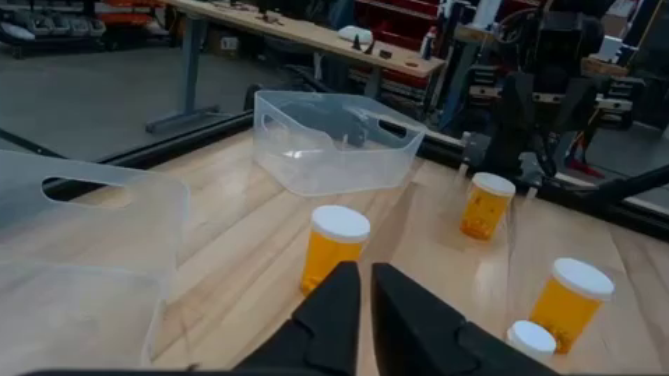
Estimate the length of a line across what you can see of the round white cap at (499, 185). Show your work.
Actual size ~ 4.7 cm
Edges: (473, 175), (515, 192)
Apparent size = sqrt((515 - 473)**2 + (192 - 175)**2) = 45 px
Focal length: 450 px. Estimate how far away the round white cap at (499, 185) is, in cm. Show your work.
Distance = focal length * actual size / apparent size = 450 * 4.7 / 45 = 47.0 cm
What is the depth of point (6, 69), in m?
3.040
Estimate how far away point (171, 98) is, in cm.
326.2
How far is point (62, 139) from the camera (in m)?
2.319
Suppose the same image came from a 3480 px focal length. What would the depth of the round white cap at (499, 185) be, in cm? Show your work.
Distance = focal length * actual size / apparent size = 3480 * 4.7 / 45 = 363.5 cm
